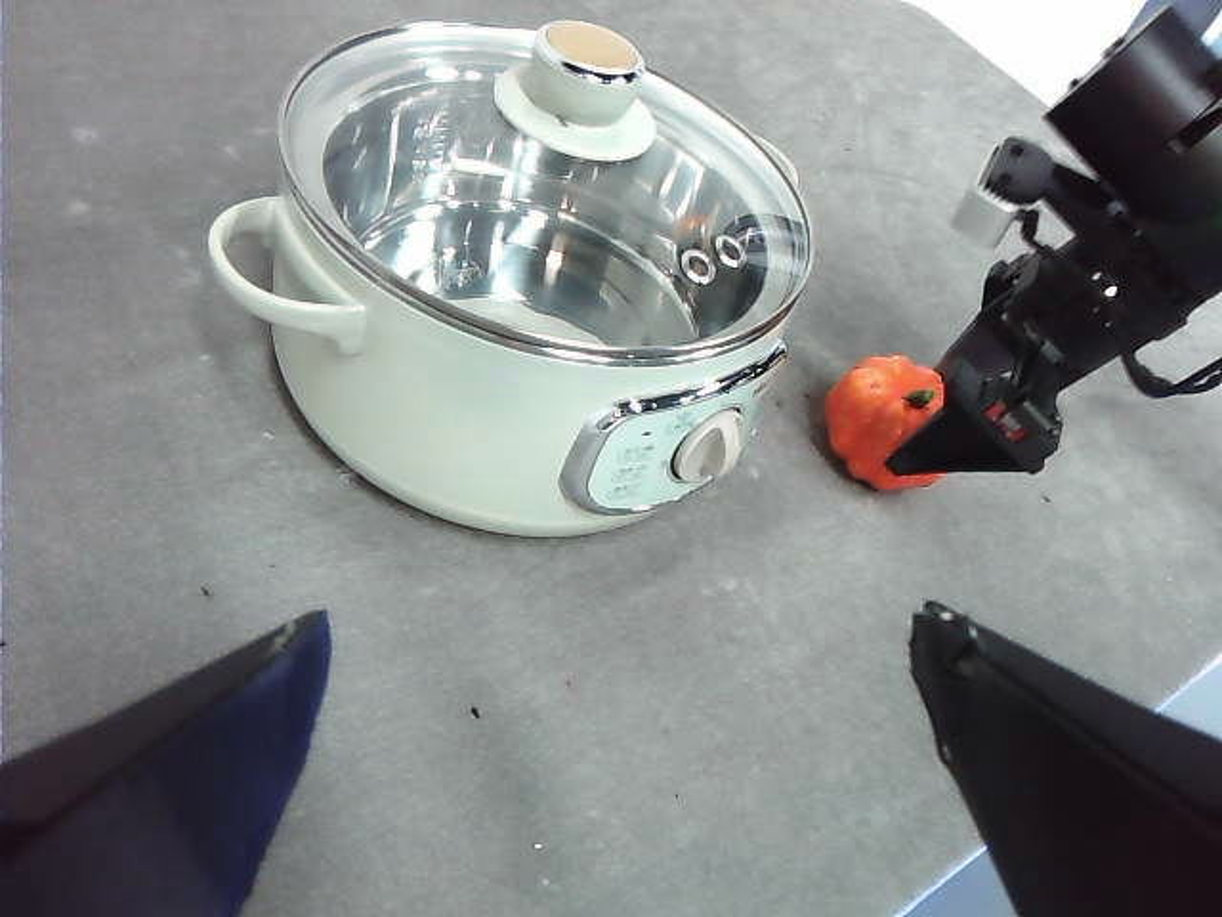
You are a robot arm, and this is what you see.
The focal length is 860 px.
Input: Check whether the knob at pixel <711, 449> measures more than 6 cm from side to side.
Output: No.
